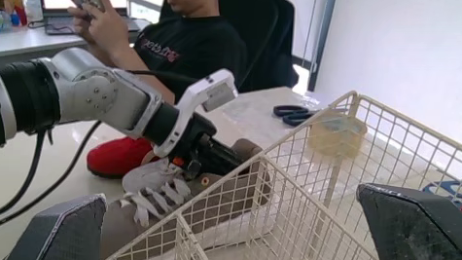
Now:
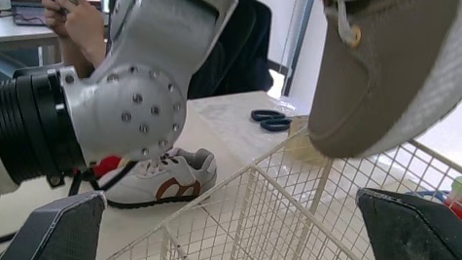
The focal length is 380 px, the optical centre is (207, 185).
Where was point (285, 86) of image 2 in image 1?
[309, 81]
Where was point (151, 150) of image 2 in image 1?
moved
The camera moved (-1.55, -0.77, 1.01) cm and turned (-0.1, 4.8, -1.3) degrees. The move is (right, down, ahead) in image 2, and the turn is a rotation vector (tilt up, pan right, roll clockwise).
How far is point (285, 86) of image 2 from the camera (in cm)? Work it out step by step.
Match in image 1: (309, 81)
Lens distortion: small
With the camera's turn undone = (309, 81) rotated by (0.1, -4.8, 1.3) degrees = (278, 84)
Shift in x = 278 - 285 = -7 px, too small to triangulate
Depth by eye ≈ 118.5 cm
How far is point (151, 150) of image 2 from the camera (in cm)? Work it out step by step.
Match in image 1: it moved, so can't triangulate
Depth by eye ≈ 22.9 cm
